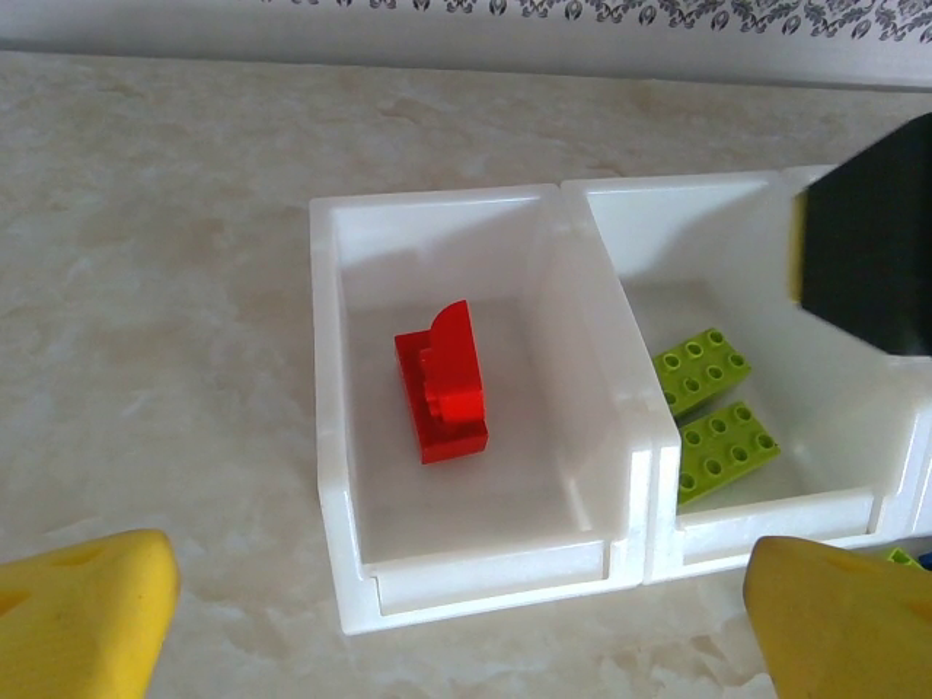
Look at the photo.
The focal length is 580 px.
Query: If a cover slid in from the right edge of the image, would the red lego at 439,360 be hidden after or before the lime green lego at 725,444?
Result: after
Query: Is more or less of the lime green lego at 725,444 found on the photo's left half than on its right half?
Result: less
